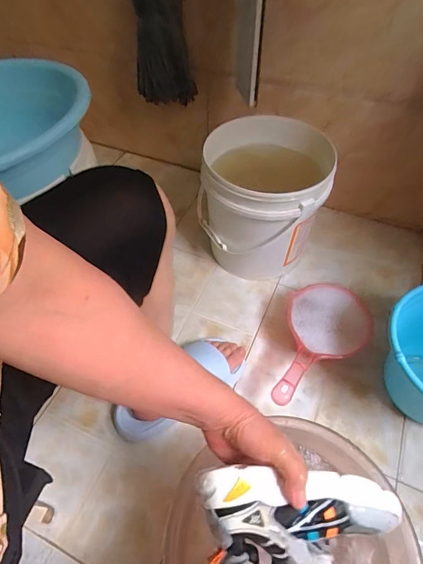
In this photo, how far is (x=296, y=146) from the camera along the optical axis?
811 millimetres

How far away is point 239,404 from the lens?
352 mm

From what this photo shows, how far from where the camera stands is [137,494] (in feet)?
1.898

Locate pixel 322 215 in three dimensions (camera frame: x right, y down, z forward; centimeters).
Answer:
(29.4, -17.9, 95.8)

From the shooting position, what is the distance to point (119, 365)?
28.0 cm

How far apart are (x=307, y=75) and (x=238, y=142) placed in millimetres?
252

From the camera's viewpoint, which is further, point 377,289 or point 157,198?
point 377,289

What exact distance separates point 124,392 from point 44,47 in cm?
109.1

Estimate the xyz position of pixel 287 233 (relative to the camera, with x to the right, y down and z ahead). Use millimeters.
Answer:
(140, -90, 666)

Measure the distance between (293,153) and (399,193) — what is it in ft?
0.951

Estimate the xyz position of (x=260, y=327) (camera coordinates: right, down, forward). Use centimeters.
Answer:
(10.3, 9.4, 75.9)

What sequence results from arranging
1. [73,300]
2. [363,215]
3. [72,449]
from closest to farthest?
[73,300]
[72,449]
[363,215]

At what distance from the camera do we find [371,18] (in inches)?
26.62

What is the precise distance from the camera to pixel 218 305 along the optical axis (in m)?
0.800

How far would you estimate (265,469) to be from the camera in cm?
34.1

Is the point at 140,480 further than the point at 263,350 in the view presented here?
No

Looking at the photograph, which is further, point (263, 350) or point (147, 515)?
point (263, 350)

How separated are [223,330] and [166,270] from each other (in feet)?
1.332

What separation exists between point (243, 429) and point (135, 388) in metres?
0.120

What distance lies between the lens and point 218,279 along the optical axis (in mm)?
846

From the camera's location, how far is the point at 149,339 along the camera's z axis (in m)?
0.292

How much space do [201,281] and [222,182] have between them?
0.900ft

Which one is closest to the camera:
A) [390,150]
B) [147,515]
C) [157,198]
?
[157,198]
